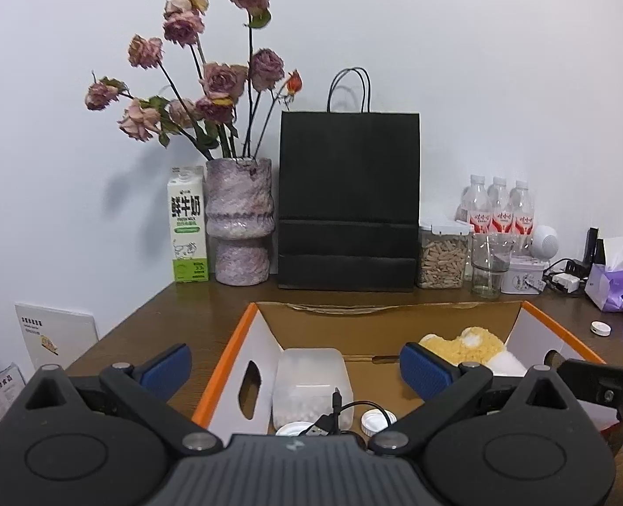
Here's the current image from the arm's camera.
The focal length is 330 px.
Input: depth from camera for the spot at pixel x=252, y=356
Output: 28.3 cm
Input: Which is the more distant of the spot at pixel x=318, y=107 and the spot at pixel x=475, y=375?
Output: The spot at pixel x=318, y=107
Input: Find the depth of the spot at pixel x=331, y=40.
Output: 60.6 cm
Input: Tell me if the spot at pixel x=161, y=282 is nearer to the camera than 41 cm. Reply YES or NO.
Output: NO
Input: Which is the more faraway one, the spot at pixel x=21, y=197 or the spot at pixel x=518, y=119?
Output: The spot at pixel x=21, y=197
